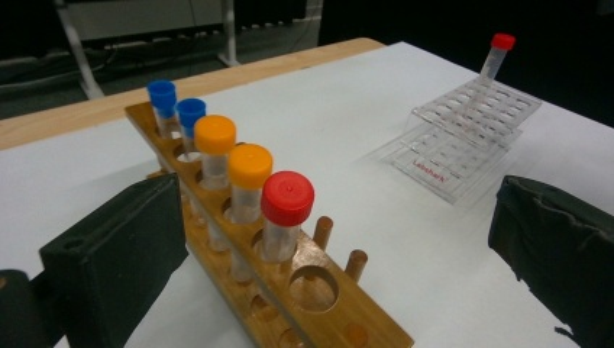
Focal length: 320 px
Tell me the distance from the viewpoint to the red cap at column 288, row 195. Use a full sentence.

The depth of the red cap at column 288, row 195 is 122 mm.

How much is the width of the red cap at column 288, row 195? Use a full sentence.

A grasp on the red cap at column 288, row 195 requires a jaw opening of about 20 mm.

